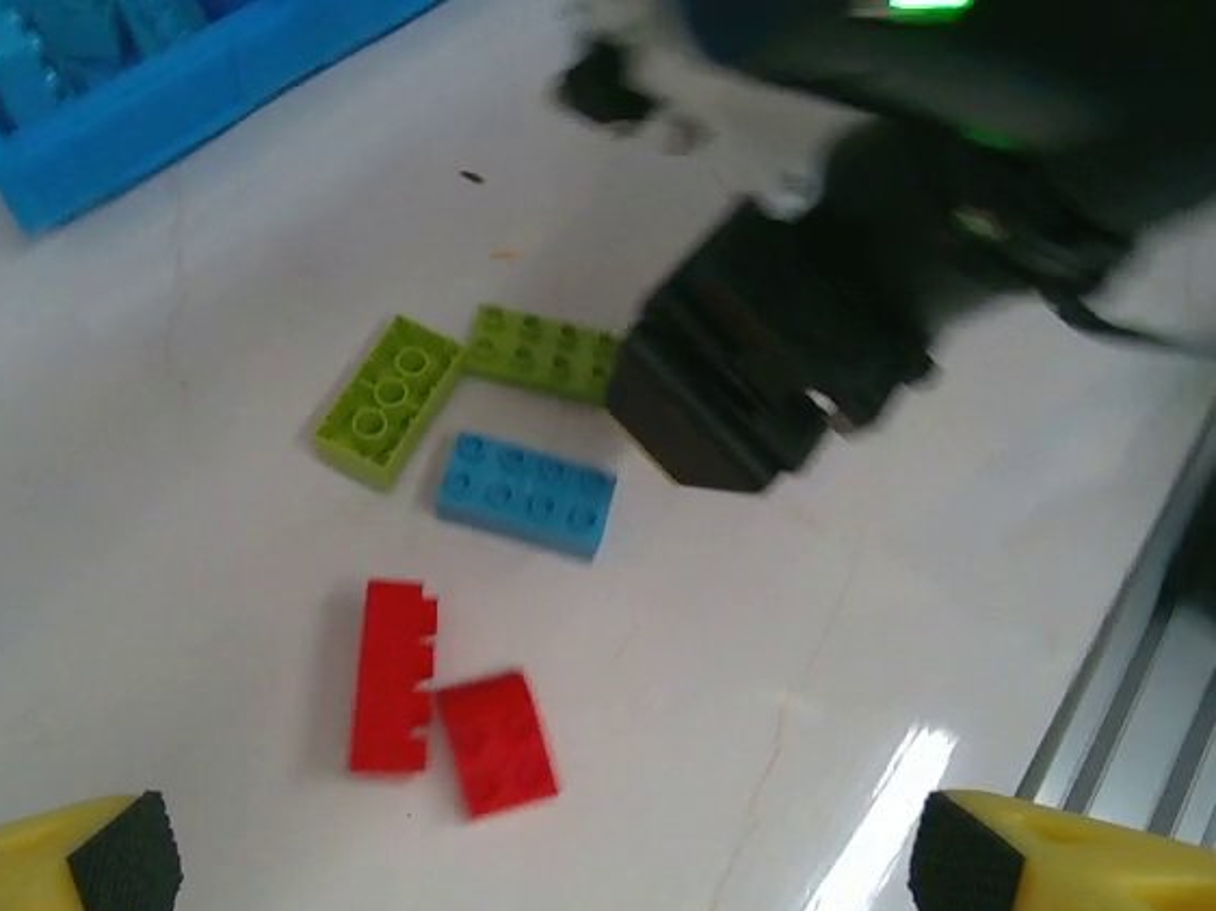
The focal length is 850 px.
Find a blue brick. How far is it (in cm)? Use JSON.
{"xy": [516, 492], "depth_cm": 31.7}
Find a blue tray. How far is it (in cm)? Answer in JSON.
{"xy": [113, 135], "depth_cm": 33.3}
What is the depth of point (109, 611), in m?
0.30
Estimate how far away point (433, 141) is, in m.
0.41
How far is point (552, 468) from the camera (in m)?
0.32
